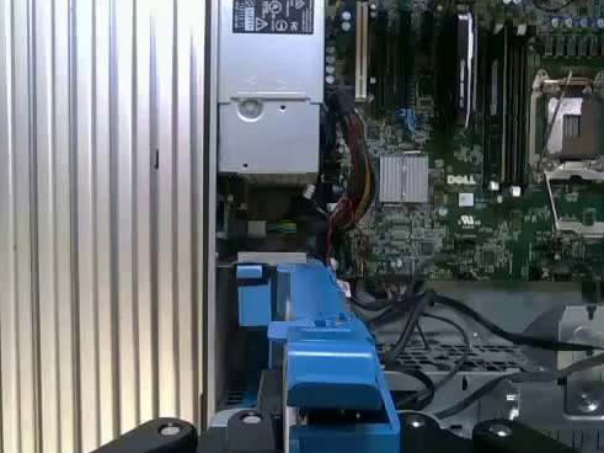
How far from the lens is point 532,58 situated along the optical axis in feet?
1.490

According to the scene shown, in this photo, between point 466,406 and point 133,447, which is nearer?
point 133,447

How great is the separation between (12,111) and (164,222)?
180 millimetres

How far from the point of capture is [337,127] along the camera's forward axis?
1.448 ft

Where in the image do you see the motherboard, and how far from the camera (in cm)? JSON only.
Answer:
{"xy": [460, 201], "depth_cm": 45.5}

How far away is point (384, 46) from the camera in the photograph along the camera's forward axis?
448 millimetres

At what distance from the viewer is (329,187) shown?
43.9cm

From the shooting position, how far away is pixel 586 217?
1.516 ft

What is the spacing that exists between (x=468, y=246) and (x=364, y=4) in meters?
0.237

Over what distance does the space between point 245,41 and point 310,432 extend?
0.848ft

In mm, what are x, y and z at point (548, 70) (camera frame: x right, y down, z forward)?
(223, -141, 456)

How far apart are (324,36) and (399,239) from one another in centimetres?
21.0

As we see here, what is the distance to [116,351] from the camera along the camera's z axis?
461mm

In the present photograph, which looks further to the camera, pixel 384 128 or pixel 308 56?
pixel 384 128

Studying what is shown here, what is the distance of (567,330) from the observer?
379 mm

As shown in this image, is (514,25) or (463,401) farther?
(514,25)

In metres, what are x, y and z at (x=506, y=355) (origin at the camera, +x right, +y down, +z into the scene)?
(0.176, 0.111, 0.426)

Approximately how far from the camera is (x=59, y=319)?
45.6cm
